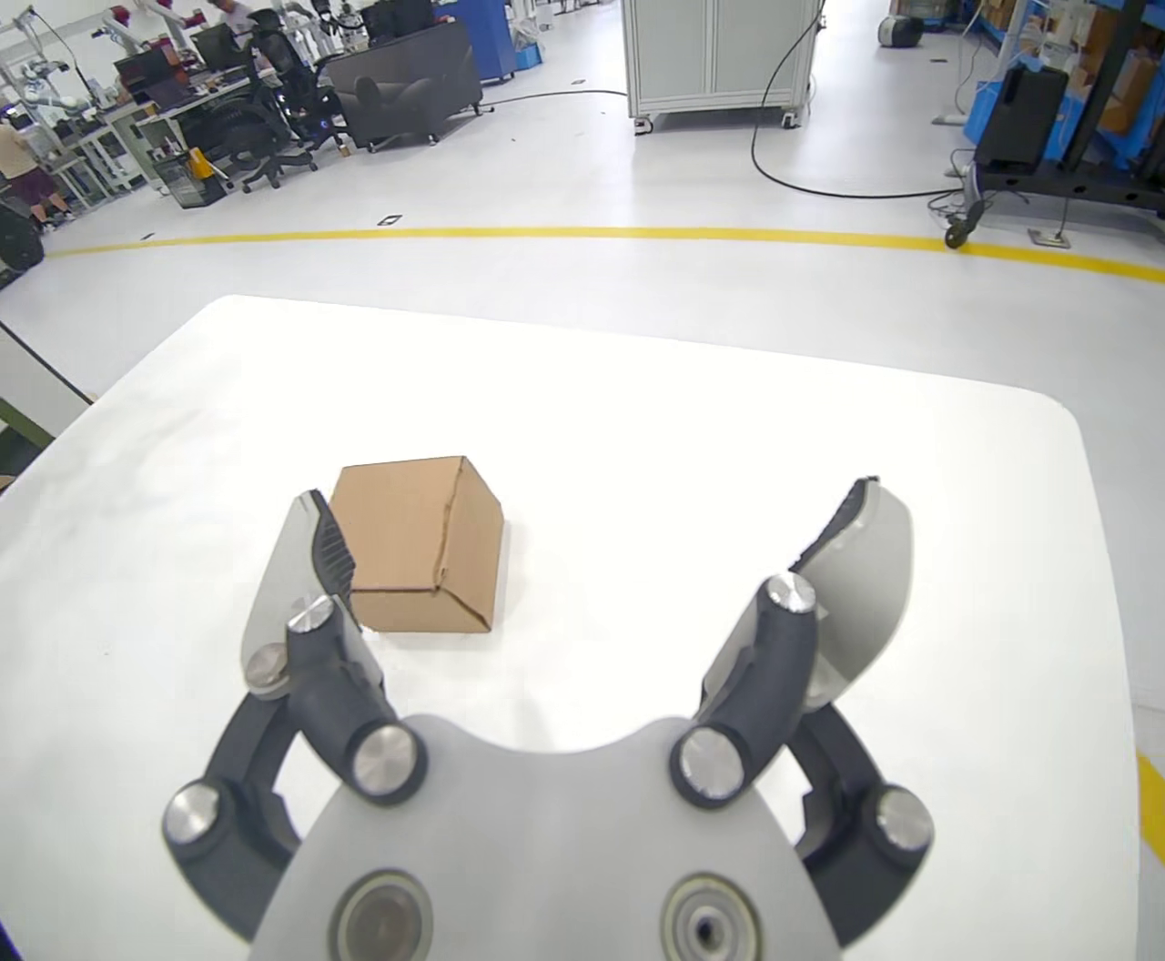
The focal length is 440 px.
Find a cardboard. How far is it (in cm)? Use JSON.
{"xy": [422, 525], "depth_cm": 24.6}
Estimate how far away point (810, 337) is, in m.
1.264
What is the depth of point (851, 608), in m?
0.079
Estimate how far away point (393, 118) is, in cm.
291.0
